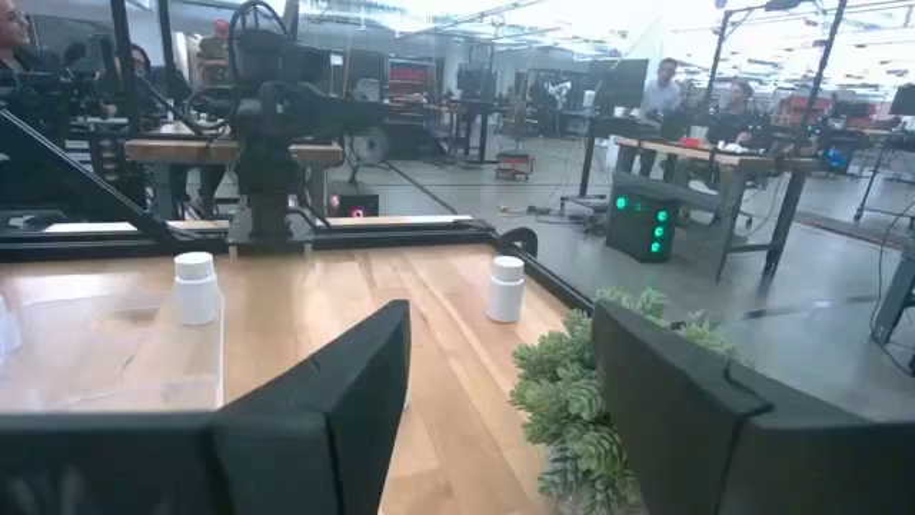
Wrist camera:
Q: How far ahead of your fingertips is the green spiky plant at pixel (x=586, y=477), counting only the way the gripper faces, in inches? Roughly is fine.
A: 3 in
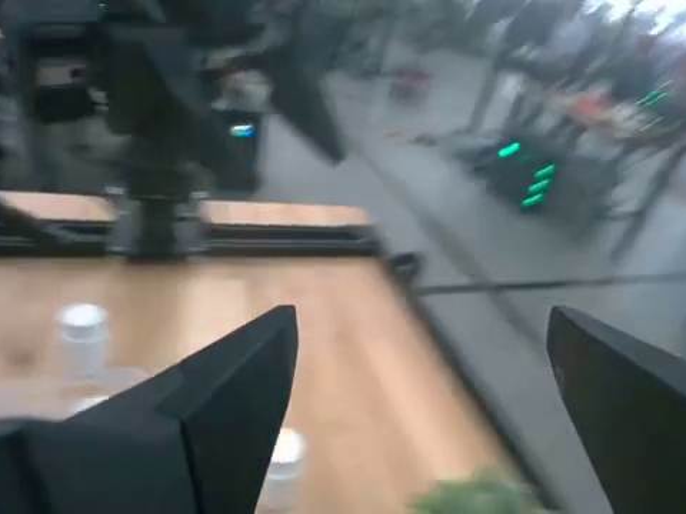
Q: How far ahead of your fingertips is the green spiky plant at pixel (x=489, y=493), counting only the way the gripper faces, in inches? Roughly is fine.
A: 6 in
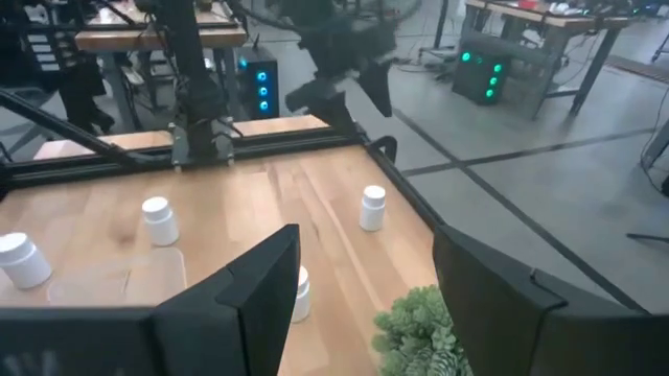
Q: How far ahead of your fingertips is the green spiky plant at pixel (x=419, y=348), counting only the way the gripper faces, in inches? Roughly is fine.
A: 5 in
